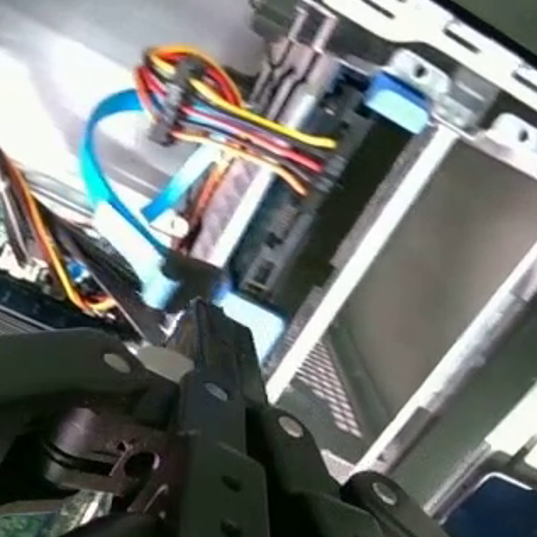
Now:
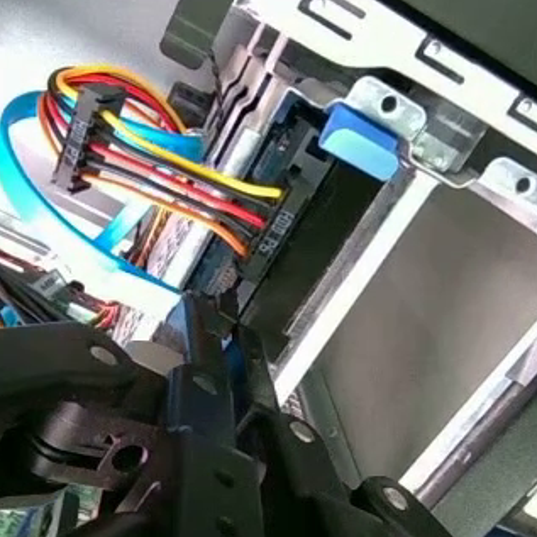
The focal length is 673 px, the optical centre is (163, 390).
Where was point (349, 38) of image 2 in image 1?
[393, 18]
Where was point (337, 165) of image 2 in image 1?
[379, 120]
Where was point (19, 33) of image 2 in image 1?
[84, 25]
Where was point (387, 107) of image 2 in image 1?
[418, 74]
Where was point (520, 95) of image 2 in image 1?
[522, 62]
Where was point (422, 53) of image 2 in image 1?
[448, 29]
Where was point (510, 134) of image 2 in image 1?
[514, 93]
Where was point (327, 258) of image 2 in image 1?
[367, 199]
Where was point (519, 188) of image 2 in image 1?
[520, 139]
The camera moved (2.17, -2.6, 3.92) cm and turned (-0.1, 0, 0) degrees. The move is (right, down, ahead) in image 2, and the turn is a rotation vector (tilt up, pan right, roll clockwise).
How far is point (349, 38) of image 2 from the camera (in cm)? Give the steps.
Same point in image 1: (393, 18)
Lens distortion: too large to triangulate
Estimated depth ≈ 12.3 cm
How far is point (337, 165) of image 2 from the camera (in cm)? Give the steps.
Same point in image 1: (379, 120)
Lens distortion: small
With the camera's turn undone = (379, 120) rotated by (0.1, 0, 0) degrees = (379, 119)
Disparity in y = 119 - 165 = -46 px
Pixels from centre = 119 - 390 = -271 px
Depth = (focal length * move down - pixels from centre * move ahead) / disparity = (673 * (-2.6) - (-271) * 3.92) / (-46) = (-1749.8 - (-1062.32)) / (-46) = -687.48 / (-46) = 14.9 cm
